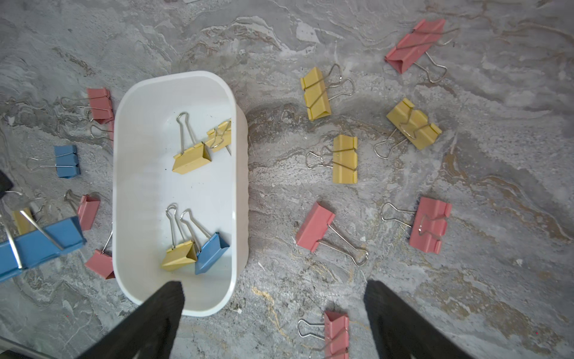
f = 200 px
Q1. Suppose the image is mirrored across its vertical midline. Is the white storage box at column 146, row 186 then right or left of centre? Format: JSON
A1. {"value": "right"}

Q2. If the hand sits mid-frame, which side of it, left or right, has less room to spare because of the white storage box at column 146, row 186? Format: JSON
A2. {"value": "left"}

